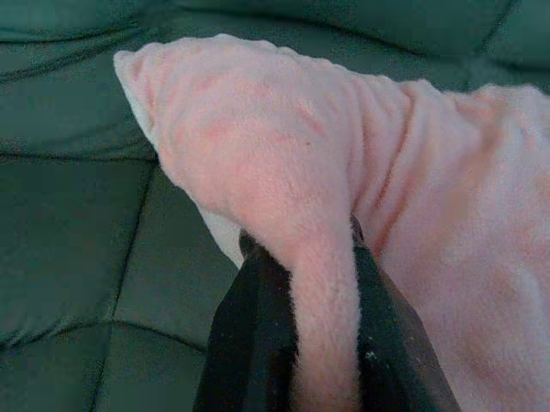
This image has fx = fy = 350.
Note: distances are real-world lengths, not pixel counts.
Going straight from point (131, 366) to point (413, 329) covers 32 cm.
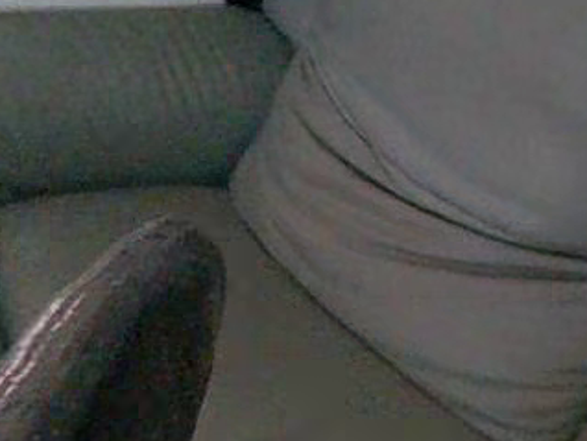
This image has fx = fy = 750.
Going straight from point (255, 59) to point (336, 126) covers 20 cm.
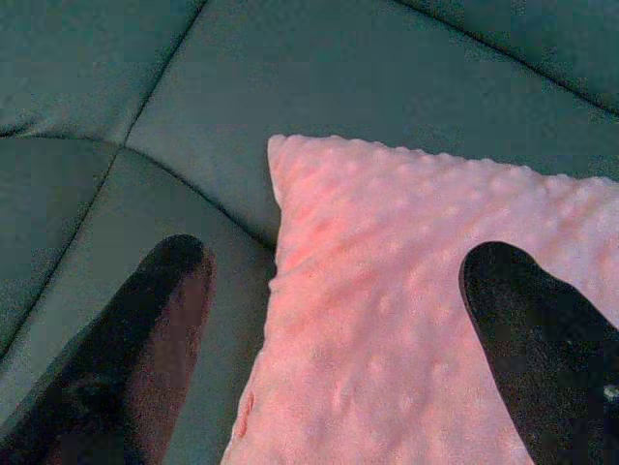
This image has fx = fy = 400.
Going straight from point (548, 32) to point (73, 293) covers 41 cm.
